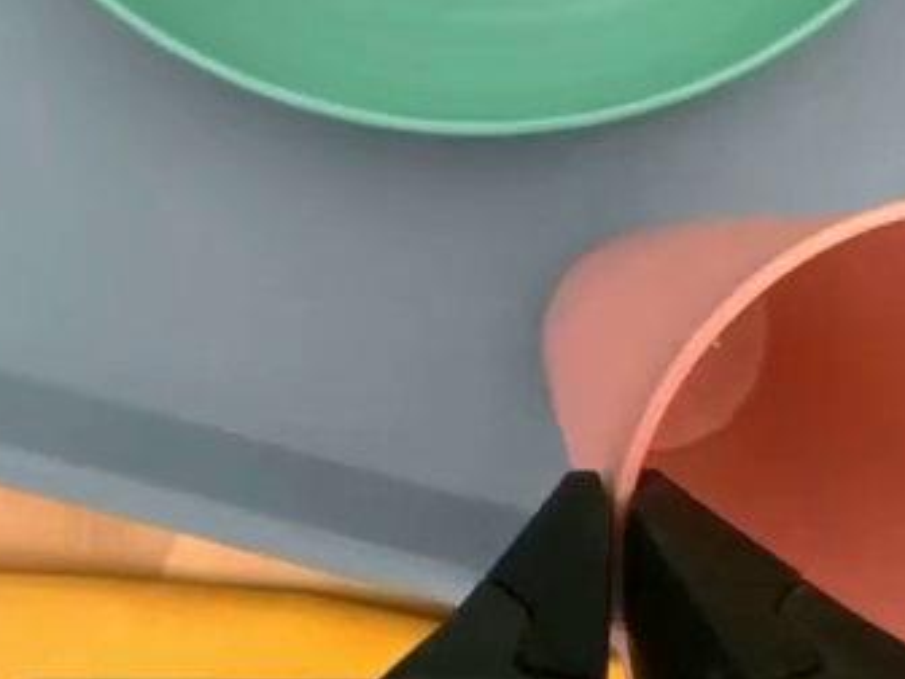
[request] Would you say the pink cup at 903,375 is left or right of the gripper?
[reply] right
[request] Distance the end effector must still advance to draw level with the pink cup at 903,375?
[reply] 0.047 metres
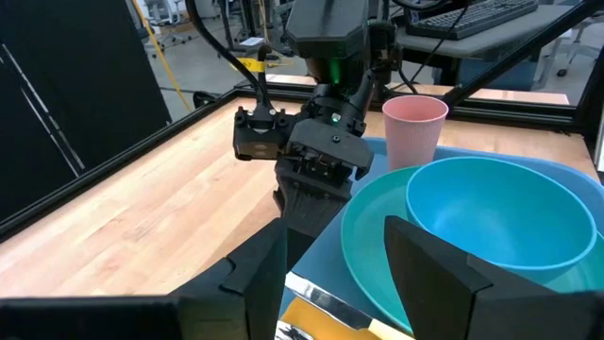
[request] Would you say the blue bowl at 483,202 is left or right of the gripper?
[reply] right
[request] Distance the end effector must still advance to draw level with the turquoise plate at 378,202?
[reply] 0.256 metres
